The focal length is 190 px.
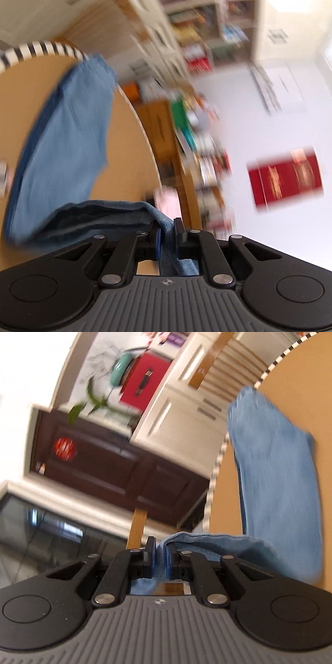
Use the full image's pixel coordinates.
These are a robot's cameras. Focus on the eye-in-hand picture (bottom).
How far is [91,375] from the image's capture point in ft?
3.792

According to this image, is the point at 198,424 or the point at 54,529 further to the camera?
the point at 54,529

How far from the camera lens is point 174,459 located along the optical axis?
1304 millimetres

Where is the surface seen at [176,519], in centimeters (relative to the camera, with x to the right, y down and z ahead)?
(12.4, 25.8, 228.6)

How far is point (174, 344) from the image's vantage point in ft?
2.977

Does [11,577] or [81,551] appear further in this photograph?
[81,551]

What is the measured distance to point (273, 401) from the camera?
0.374 m

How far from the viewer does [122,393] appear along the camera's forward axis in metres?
1.070

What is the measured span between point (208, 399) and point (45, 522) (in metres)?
1.939

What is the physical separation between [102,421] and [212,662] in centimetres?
155.8

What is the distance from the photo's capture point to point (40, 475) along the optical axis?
1848 mm

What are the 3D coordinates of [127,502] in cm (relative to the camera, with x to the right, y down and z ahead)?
(-43.8, 5.5, 212.8)

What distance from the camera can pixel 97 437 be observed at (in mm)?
1662

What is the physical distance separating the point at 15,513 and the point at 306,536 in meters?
2.329

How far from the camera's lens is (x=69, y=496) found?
6.291ft

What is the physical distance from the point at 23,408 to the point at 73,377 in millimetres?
624

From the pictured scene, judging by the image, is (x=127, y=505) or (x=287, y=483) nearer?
(x=287, y=483)
